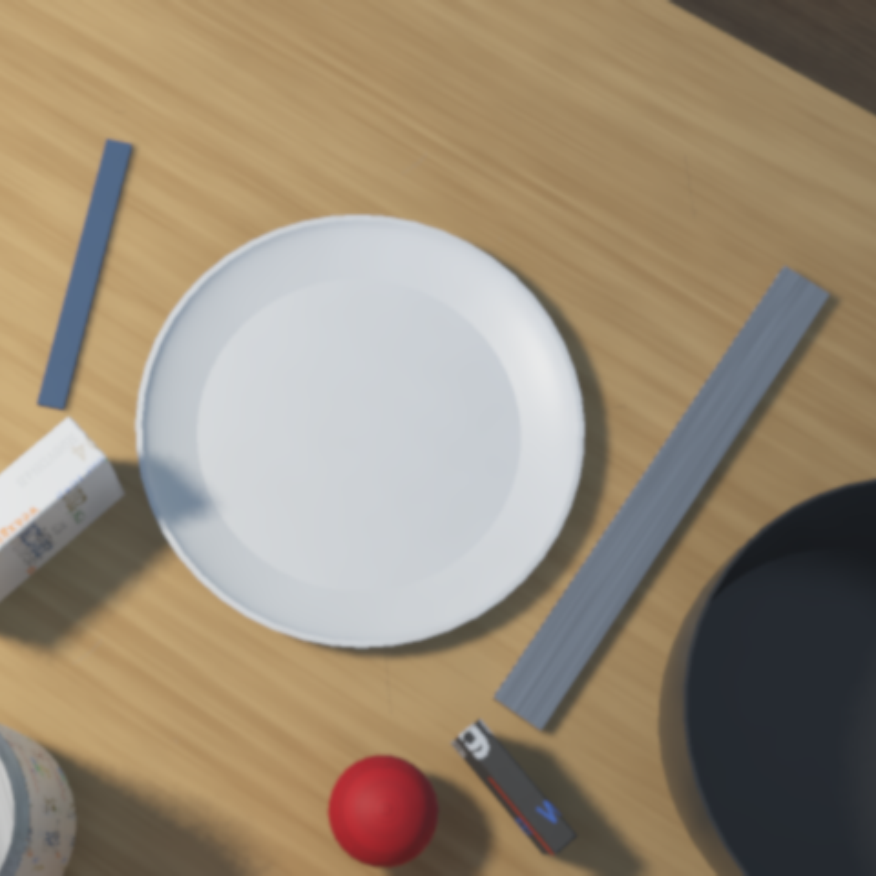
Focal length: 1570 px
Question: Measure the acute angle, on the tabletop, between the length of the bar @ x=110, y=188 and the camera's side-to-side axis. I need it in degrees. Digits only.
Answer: 79

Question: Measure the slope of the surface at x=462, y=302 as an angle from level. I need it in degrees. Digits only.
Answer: 21

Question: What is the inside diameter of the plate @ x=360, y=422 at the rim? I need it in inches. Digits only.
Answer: 6.7

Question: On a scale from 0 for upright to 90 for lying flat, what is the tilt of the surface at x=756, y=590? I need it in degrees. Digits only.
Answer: 90

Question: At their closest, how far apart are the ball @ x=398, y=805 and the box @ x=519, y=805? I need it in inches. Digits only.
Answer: 0.7

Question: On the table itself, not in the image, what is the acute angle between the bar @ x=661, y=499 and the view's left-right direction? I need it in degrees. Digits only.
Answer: 56

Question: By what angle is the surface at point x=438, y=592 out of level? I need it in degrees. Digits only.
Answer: 23

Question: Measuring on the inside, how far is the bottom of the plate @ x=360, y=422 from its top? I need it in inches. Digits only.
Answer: 0.5

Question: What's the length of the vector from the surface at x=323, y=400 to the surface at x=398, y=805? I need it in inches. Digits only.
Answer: 6.5

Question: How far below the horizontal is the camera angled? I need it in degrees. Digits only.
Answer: 74

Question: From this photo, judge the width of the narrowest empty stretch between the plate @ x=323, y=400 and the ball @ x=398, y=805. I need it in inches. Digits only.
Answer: 1.6

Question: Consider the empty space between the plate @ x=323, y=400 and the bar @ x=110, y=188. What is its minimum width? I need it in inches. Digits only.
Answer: 1.2

